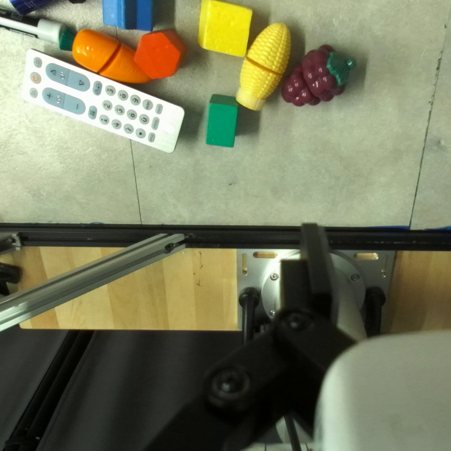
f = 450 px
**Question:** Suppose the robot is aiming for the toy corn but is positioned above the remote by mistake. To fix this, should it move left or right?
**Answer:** right

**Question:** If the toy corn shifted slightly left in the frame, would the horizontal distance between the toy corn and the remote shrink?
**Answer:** yes

